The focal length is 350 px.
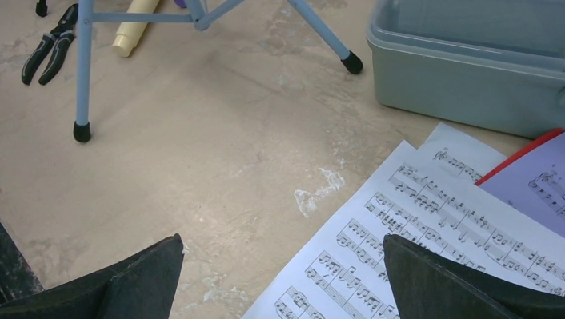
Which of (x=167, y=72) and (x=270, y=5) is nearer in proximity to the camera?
(x=167, y=72)

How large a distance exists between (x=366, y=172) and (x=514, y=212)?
0.469 feet

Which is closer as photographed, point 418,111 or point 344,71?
point 418,111

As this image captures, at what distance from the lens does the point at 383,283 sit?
1.023 feet

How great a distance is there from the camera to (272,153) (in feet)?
1.32

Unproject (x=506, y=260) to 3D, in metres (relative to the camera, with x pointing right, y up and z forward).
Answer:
(0.201, -0.090, 0.305)

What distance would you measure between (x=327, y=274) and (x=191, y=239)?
147 millimetres

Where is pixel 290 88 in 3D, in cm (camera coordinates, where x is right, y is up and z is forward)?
(1.0, 9.1, 44.5)

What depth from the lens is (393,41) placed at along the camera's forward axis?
0.31 metres

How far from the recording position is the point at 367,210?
34.6 centimetres

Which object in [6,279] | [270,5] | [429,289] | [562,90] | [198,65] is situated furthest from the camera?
[270,5]

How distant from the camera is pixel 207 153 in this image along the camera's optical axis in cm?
41.7

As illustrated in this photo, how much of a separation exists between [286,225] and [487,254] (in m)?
0.19

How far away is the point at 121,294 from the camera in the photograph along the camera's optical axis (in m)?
0.09

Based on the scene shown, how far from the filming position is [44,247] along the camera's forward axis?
0.39m

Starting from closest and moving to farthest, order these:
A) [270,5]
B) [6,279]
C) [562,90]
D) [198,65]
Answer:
[562,90]
[6,279]
[198,65]
[270,5]

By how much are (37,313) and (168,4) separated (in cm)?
59.9

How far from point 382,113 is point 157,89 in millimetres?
304

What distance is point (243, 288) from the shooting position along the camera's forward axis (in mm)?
334

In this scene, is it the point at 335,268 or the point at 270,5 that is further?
the point at 270,5

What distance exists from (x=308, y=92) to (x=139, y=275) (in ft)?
1.19

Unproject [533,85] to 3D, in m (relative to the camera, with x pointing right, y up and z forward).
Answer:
(0.210, 0.062, 0.284)

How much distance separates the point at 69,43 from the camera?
56.0cm
